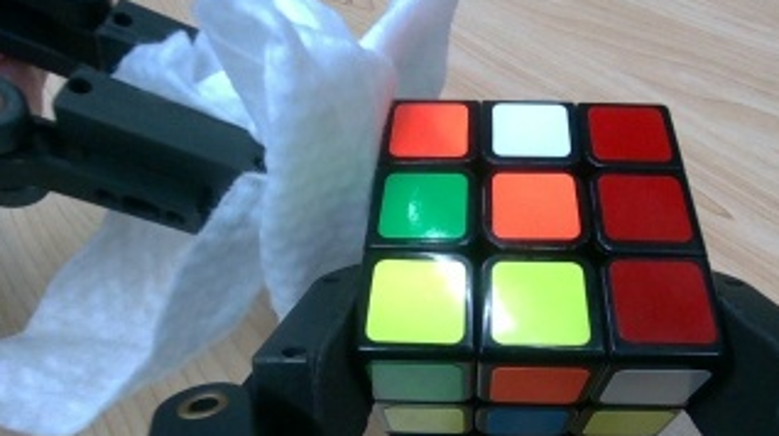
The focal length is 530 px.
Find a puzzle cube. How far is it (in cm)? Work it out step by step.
Position in the image: (530, 233)
Endpoints: (363, 279), (709, 279)
Span in the image = 709 − 363 = 346 px
Real span ≈ 4.8 cm
Depth = focal length × real span ÷ span in the image = 530 × 4.8 ÷ 346 = 7.4 cm
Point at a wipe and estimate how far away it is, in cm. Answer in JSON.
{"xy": [314, 150], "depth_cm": 8.8}
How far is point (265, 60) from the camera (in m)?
0.081
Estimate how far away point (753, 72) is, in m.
0.261
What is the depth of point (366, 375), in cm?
7.5
